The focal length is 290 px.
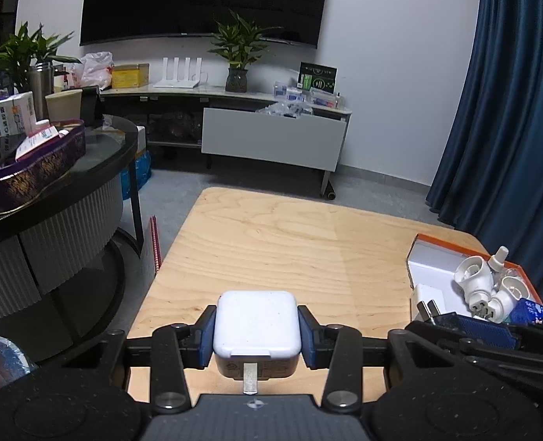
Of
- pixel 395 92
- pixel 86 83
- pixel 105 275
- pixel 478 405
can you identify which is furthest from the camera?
pixel 395 92

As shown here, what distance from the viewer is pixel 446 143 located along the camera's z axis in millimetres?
1591

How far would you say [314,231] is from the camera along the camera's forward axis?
1.428 ft

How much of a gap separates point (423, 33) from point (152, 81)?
1568 millimetres

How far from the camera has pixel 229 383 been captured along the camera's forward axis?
0.691ft

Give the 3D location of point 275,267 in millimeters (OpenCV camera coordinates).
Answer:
(5, 57, 350)

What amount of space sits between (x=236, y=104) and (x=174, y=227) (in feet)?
2.03

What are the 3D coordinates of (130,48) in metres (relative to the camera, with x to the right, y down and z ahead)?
(-0.789, -1.018, 1.333)

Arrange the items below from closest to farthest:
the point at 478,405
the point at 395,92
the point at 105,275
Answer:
the point at 478,405 < the point at 105,275 < the point at 395,92

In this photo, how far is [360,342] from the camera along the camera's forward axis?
88 mm

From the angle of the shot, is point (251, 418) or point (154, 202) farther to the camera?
point (154, 202)

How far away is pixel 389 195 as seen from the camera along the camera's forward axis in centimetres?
165.1

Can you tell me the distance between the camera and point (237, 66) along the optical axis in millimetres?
1250

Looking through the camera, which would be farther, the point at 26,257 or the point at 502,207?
the point at 502,207

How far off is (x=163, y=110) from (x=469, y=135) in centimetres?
159.8

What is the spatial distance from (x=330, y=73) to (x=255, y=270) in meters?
1.35

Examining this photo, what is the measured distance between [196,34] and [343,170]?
45.70 inches

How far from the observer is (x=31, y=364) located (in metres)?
0.27

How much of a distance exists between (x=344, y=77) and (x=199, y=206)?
1.38 metres

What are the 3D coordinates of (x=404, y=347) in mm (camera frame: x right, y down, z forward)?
(43, 39, 80)

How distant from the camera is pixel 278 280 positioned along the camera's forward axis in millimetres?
331

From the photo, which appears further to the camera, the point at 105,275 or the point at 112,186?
the point at 105,275

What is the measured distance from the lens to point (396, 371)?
7.2 cm
